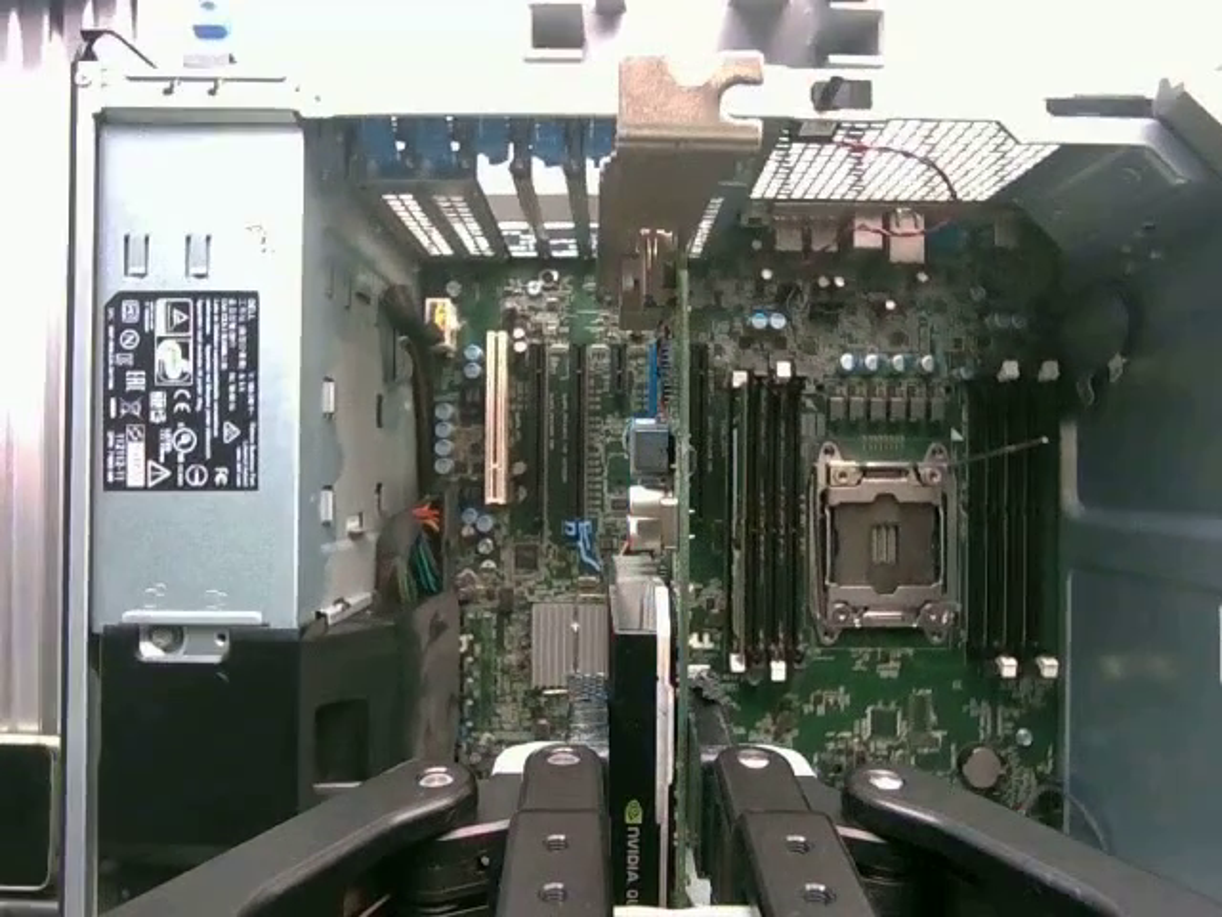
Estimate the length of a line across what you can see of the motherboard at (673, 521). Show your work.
True span ≈ 31.0 cm
Edge pixels: (446, 526), (1055, 515)
Span in pixels = sqrt((1055 - 446)^2 + (526 - 515)^2) = 609 px
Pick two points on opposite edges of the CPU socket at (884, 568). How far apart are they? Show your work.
True span ≈ 8.3 cm
Edge pixels: (884, 463), (884, 627)
Span in pixels = 627 - 463 = 164 px
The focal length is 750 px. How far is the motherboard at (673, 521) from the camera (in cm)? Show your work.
Distance = focal length * true span / span in pixels = 750 * 31.0 / 609 = 38.2 cm
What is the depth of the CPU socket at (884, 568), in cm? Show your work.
Distance = focal length * true span / span in pixels = 750 * 8.3 / 164 = 38.0 cm
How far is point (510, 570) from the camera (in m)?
0.385
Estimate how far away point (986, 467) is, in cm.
38.3
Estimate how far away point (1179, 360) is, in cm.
30.3
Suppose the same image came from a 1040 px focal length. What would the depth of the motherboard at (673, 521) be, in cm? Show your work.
Distance = focal length * true span / span in pixels = 1040 * 31.0 / 609 = 52.9 cm
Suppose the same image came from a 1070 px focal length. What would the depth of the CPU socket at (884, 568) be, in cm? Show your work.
Distance = focal length * true span / span in pixels = 1070 * 8.3 / 164 = 54.2 cm
